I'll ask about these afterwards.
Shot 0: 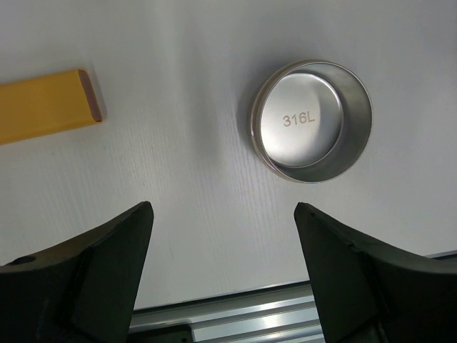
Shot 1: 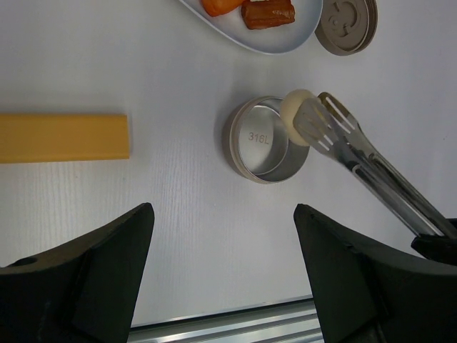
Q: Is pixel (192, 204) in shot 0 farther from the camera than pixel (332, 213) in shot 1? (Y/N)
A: N
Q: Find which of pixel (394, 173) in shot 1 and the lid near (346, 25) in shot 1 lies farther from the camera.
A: the lid near (346, 25) in shot 1
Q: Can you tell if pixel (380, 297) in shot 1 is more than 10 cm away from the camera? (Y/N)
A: N
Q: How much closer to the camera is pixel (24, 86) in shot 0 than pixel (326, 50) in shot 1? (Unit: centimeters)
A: 19.2 cm
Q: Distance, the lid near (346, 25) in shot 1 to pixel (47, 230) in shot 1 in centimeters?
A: 51.2 cm
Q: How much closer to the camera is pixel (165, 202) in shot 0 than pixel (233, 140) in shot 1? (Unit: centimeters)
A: 4.8 cm
